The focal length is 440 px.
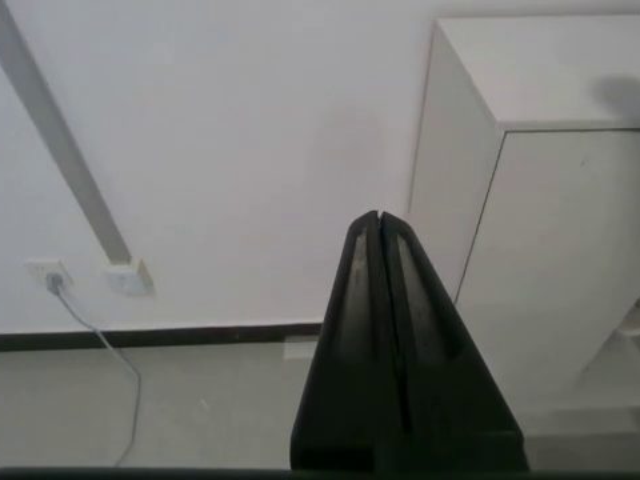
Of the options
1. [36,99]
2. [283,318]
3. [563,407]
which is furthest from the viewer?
[283,318]

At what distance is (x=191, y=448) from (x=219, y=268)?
439 mm

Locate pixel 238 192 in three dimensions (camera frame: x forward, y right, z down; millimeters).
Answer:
(860, -159, -92)

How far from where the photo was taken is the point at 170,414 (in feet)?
3.621

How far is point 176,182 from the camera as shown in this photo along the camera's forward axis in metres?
0.840

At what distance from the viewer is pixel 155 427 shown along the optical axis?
3.553 ft

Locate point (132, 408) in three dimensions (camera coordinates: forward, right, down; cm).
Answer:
(111.5, -47.1, 42.4)

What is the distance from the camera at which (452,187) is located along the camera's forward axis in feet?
1.861

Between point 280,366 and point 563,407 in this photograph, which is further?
point 280,366

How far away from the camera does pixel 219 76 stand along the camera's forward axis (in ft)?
2.286

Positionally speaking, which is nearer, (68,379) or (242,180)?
(242,180)

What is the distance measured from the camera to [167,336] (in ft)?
3.906

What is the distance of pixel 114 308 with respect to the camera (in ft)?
3.645

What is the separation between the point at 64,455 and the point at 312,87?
1017 millimetres

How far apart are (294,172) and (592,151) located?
1.705 feet

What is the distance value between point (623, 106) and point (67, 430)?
1282 mm

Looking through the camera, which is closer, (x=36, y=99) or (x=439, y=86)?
(x=439, y=86)

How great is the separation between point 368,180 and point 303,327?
506mm

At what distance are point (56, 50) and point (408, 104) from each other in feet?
1.790

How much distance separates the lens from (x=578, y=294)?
59.6cm

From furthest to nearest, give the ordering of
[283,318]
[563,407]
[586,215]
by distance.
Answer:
[283,318] → [563,407] → [586,215]

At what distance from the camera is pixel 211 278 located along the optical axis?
1.037 meters

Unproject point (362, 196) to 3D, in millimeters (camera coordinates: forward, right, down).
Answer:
(870, 83, -86)
